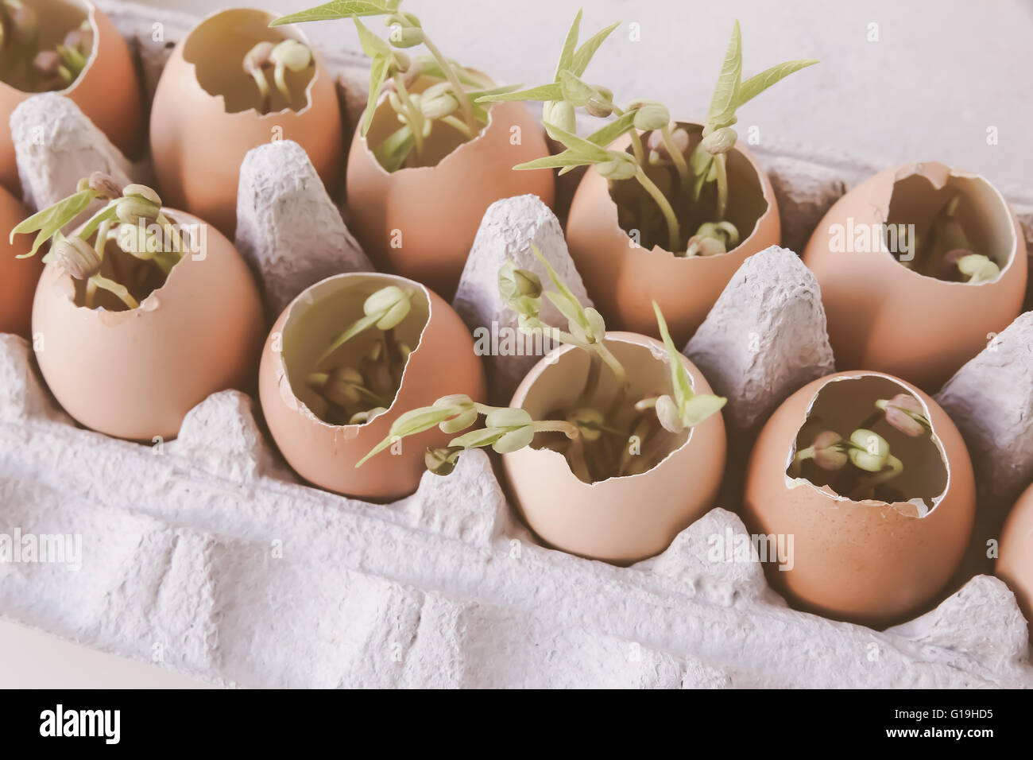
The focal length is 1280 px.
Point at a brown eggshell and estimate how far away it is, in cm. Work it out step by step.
Position in the image: (867, 530)
Edges: (792, 396), (918, 609)
Apparent size = √((918 - 792)² + (609 - 396)²) = 247 px
Real size ≈ 4.7 cm
Depth = focal length · real size / apparent size = 1280 · 4.7 / 247 = 24.4 cm
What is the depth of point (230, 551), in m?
0.26
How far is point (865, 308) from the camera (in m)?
0.26
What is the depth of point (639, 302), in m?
0.27
